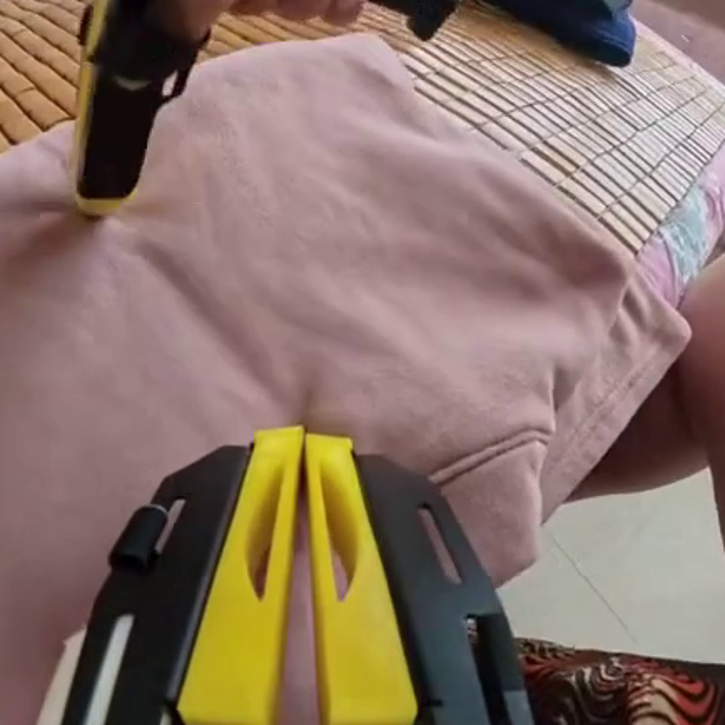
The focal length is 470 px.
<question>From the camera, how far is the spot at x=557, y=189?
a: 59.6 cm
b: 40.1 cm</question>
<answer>b</answer>
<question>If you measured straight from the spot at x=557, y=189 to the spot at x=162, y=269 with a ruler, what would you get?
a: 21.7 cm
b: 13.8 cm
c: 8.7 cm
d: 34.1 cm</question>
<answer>d</answer>
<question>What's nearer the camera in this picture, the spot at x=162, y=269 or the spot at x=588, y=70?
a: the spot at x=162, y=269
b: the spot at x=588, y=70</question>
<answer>a</answer>
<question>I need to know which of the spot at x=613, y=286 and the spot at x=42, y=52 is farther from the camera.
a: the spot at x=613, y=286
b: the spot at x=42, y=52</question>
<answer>b</answer>
